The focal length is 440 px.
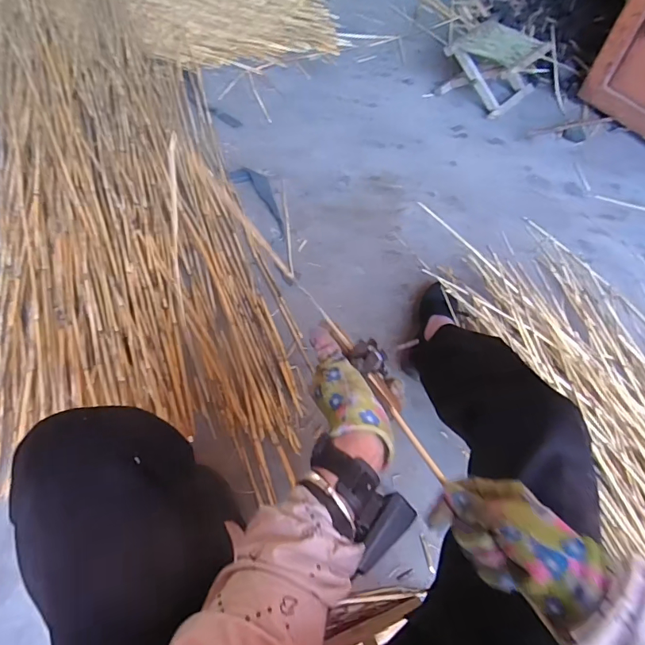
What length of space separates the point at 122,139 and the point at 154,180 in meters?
0.18

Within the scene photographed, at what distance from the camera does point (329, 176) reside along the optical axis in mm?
1239

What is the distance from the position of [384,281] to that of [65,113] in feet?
3.19

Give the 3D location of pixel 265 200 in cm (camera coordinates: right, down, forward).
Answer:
(-14.8, -31.7, 114.6)

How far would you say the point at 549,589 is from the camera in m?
0.31

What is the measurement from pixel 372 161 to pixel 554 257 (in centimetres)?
58.2

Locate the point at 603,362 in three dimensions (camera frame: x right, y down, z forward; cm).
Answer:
(49.7, 7.0, 77.7)

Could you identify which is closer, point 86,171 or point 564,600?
point 564,600

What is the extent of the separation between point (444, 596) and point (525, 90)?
1577 mm

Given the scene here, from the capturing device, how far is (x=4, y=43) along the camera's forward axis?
1339mm

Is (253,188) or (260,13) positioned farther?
(260,13)

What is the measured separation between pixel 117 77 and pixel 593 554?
1.56m

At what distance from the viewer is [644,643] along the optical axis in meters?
0.28

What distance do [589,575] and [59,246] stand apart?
1.08m

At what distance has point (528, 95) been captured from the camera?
1.47 meters

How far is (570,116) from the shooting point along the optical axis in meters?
1.43

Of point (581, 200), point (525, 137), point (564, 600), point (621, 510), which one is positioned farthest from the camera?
point (525, 137)

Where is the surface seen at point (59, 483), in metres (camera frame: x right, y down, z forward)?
(-0.209, 0.128, 0.350)

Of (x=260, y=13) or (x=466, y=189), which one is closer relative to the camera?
(x=466, y=189)

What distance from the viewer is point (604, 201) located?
121.3 cm

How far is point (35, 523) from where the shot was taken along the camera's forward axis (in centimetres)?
34.1

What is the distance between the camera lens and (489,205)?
1185mm

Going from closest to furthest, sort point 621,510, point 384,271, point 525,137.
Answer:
point 621,510 < point 384,271 < point 525,137
